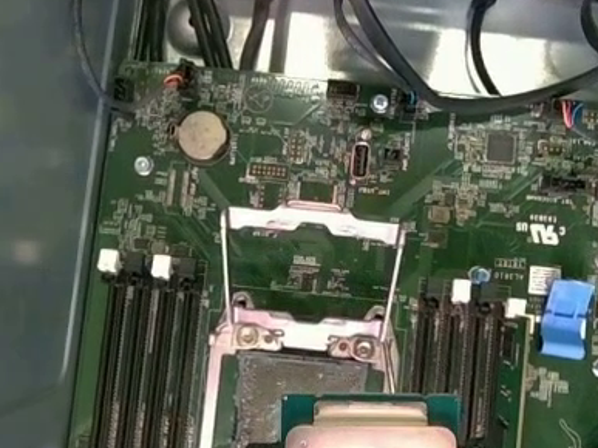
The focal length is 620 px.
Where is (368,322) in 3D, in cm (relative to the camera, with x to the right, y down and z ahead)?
(2.7, 3.8, 24.1)

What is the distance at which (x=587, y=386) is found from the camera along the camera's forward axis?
24.1cm

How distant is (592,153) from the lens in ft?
0.814

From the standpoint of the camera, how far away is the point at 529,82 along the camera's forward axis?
264 millimetres

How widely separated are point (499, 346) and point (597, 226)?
6.5 cm

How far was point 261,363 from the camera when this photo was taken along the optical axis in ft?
0.805

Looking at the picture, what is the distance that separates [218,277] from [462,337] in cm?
10.1

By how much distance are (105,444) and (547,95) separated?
224 millimetres

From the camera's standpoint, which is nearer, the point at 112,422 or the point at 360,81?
the point at 112,422

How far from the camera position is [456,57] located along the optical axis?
268 mm

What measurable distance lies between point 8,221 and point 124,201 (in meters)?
0.067

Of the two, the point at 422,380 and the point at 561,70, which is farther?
the point at 561,70

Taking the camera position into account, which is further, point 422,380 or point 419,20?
point 419,20

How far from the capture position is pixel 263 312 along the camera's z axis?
0.244 metres

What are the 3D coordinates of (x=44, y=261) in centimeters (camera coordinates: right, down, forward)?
(-8.9, 1.3, 22.0)

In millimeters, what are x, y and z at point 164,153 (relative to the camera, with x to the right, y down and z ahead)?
(-55, -29, 257)

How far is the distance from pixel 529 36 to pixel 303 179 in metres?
0.121

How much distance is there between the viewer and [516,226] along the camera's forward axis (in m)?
0.247

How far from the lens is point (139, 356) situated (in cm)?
24.8

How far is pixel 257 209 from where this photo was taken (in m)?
0.250

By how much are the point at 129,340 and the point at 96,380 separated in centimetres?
2.1
